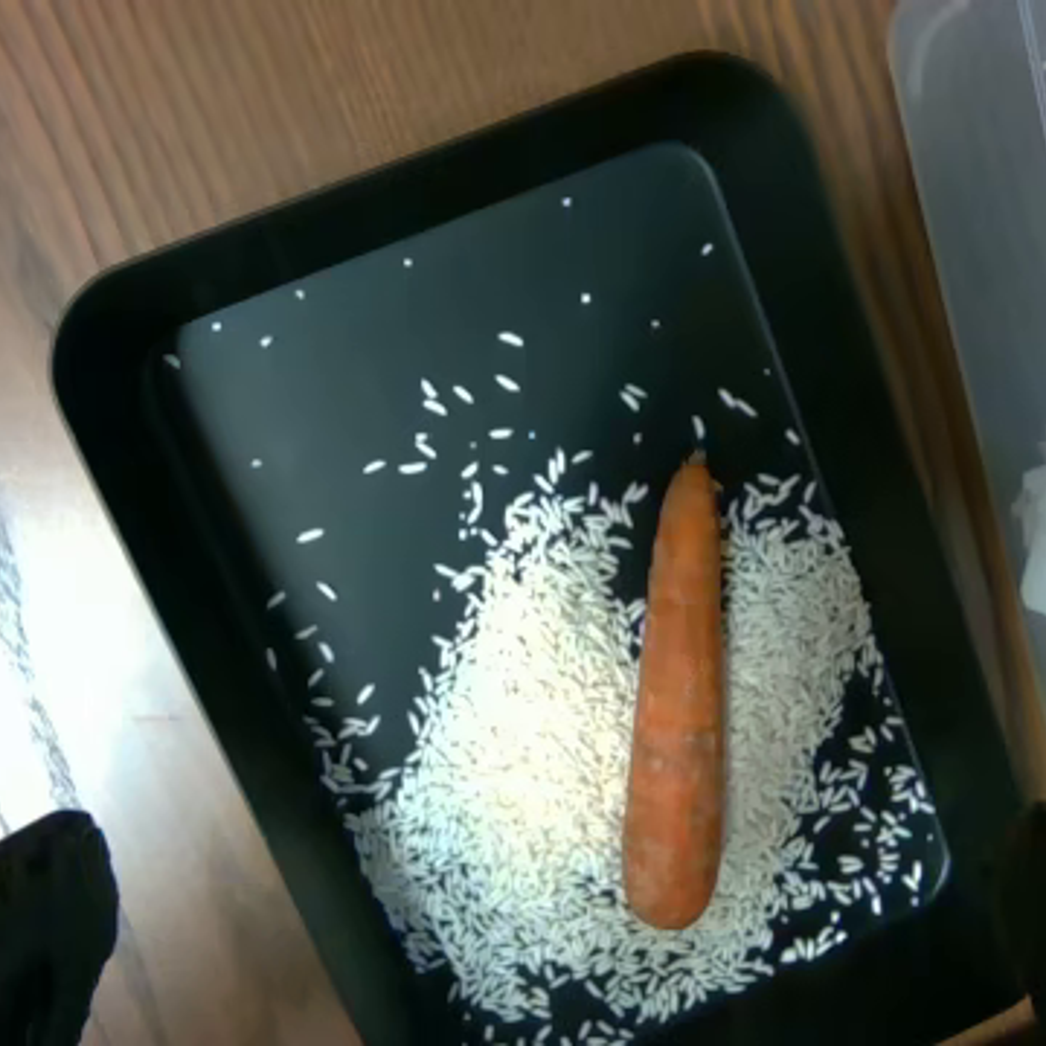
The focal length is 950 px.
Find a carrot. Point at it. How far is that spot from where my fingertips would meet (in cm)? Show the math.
Where the fingertips would meet: pixel (537, 859), depth ~ 9.5 cm
Carrot: pixel (678, 745), depth ~ 25.5 cm
Forward = object depth - fingertip depth = 25.5 - 9.5 = 16.0 cm
Right of the fingertips ~ 3.6 cm
Down from the fingertips ~ 2.6 cm
Total distance = sqrt(forward**2 + right**2 + down**2) = sqrt(16.0**2 + 3.6**2 + 2.6**2) = 16.6 cm
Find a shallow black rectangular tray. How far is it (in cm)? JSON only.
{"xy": [678, 149], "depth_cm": 26.1}
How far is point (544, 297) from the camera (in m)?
0.262
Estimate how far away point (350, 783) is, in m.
0.269
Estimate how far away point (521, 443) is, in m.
0.265
